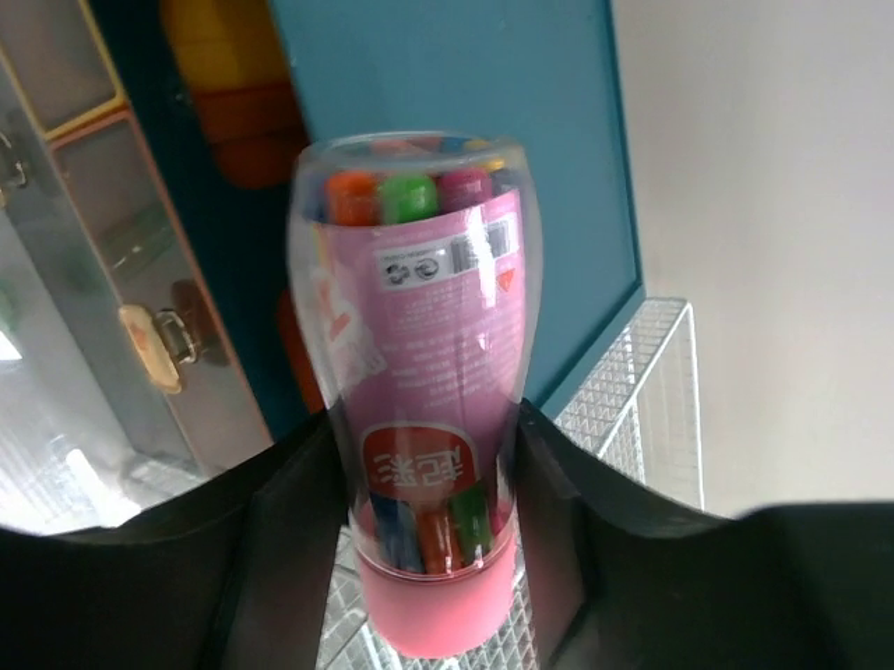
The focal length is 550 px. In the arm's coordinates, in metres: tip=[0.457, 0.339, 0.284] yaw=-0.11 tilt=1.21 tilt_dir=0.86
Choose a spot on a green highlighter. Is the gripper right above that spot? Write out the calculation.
Green highlighter: at (470, 503)
Going straight down, the gripper lands at: (175, 391)
Gap right in the image ≈ -0.015 m (as if seen from straight overhead; perspective puts the point's pixel right of the landing spot)
Gap up in the image ≈ -0.018 m
Image right, in the arm's axes = (cos(yaw), sin(yaw)) = (cos(-0.11), sin(-0.11)) = (0.994, -0.110)
Image up, in the arm's axes = (-sin(yaw), cos(yaw)) = (0.110, 0.994)
Move = gap right × image right + gap up × image up = -0.015 × (0.994, -0.110) + (-0.018) × (0.110, 0.994) = (-0.017, -0.016) m
Target = tip + move = (0.457, 0.339) + (-0.017, -0.016) = (0.440, 0.323) m
Length of the move = √((-0.017)² + (-0.016)²) = 0.023 m
Lined up (within 0.02 m)? 0.023 ≥ 0.02, so no
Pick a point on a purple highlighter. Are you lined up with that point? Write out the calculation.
Purple highlighter: at (467, 187)
Going straight down, the gripper lands at: (175, 391)
Gap right in the image ≈ -0.036 m (as if seen from straight overhead; perspective puts the point's pixel right of the landing spot)
Gap up in the image ≈ 0.045 m
Image right, in the arm's axes = (cos(yaw), sin(yaw)) = (cos(-0.11), sin(-0.11)) = (0.994, -0.110)
Image up, in the arm's axes = (-sin(yaw), cos(yaw)) = (0.110, 0.994)
Move = gap right × image right + gap up × image up = -0.036 × (0.994, -0.110) + 0.045 × (0.110, 0.994) = (-0.031, 0.049) m
Target = tip + move = (0.457, 0.339) + (-0.031, 0.049) = (0.426, 0.388) m
Length of the move = √((-0.031)² + 0.049²) = 0.058 m
Lined up (within 0.02 m)? 0.058 ≥ 0.02, so no
